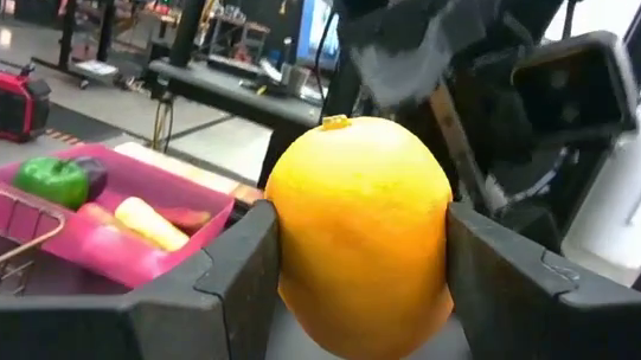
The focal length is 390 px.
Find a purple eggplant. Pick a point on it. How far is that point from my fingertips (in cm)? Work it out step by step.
Where the fingertips would meet: at (362, 217), depth ~ 11.0 cm
Purple eggplant: at (93, 166), depth ~ 55.0 cm
Forward = object depth - fingertip depth = 55.0 - 11.0 = 44.0 cm
Right of the fingertips ~ -34.8 cm
Down from the fingertips ~ 0.4 cm
Distance = sqrt(forward**2 + right**2 + down**2) = sqrt(44.0**2 + (-34.8)**2 + 0.4**2) = 56.1 cm
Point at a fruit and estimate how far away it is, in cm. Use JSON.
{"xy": [359, 192], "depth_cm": 9.6}
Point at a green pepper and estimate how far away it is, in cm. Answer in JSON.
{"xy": [51, 177], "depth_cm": 46.5}
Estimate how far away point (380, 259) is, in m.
0.095
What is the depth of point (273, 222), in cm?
9.2
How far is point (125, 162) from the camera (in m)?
0.605
